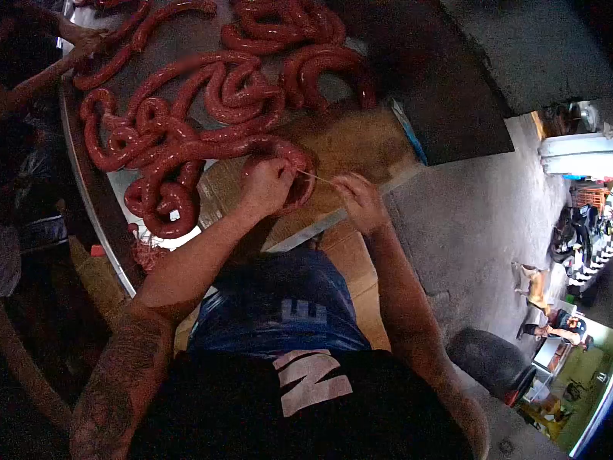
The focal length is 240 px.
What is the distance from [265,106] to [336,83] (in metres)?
0.20

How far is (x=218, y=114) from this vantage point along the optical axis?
46.7cm

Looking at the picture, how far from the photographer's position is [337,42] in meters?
0.51

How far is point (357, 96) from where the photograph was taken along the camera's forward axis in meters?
0.53

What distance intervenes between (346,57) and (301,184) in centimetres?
40.3

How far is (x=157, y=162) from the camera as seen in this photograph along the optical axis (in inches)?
16.92

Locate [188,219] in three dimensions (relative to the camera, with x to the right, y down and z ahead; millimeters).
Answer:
(-265, -24, 484)

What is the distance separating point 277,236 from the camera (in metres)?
0.52

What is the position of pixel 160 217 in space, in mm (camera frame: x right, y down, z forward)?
(-327, -30, 455)

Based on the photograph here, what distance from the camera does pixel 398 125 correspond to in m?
0.57

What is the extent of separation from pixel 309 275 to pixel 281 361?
306 mm

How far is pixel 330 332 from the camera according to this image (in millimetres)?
299

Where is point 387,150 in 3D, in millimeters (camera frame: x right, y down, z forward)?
(212, -204, 560)

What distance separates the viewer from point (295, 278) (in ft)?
1.72

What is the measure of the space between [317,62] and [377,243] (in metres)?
0.48

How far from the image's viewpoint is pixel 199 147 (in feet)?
1.51

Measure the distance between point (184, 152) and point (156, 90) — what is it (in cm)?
22.5

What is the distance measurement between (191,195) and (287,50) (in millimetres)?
449
